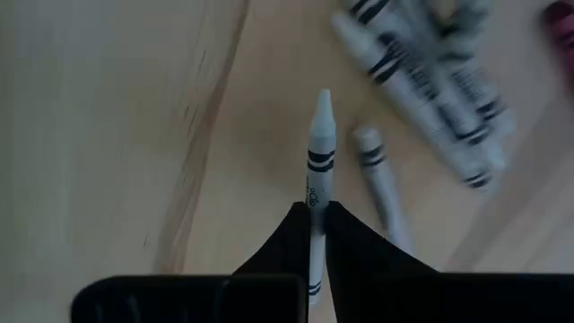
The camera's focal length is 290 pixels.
(1) Do you think the spot at column 391, row 183 or the silver-grey crayon at pixel column 319, row 153 is closer to the camera?
Solution: The silver-grey crayon at pixel column 319, row 153.
(2) Farther one, the spot at column 136, row 206 or the spot at column 464, row 48?
Solution: The spot at column 136, row 206.
(3) please estimate depth for the spot at column 126, row 196
Use centimeters.
Solution: 11.3 centimetres.
